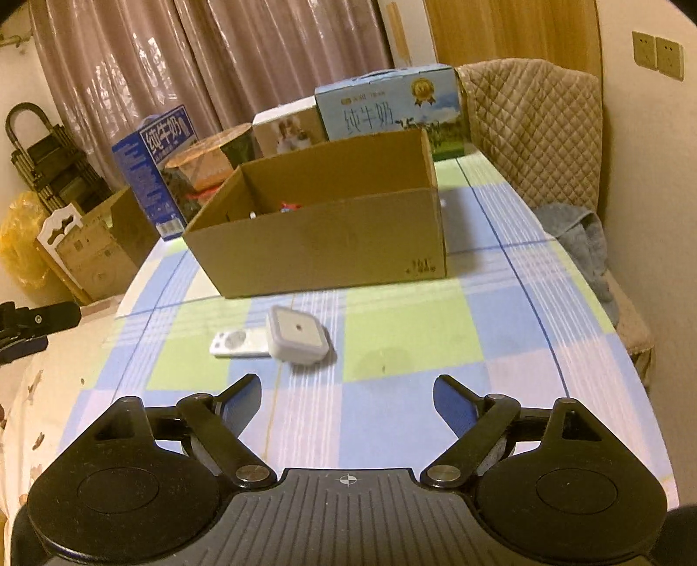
Seen from the camera, point (x=441, y=334) lies at a depth of 34.1cm.
Point (x=568, y=393) is at a depth of 24.7cm.
The scene depth at point (x=299, y=303) is 43.5cm.
The distance between the lens and point (x=486, y=416) is 7.9cm.
The camera is separated from point (x=454, y=49) by 54.9cm.
The image puts point (x=195, y=242) at a depth of 40.2cm.
The distance from the camera to point (x=275, y=201) is 58.2cm.
